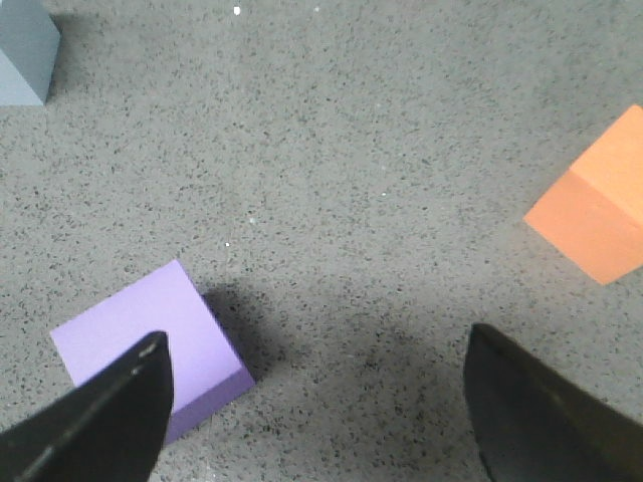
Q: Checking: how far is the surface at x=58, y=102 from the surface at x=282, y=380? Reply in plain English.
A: I'd say 0.234m.
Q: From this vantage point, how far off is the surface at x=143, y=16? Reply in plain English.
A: Depth: 0.361m.
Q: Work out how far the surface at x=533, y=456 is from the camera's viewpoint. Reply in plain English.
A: Roughly 0.085m.
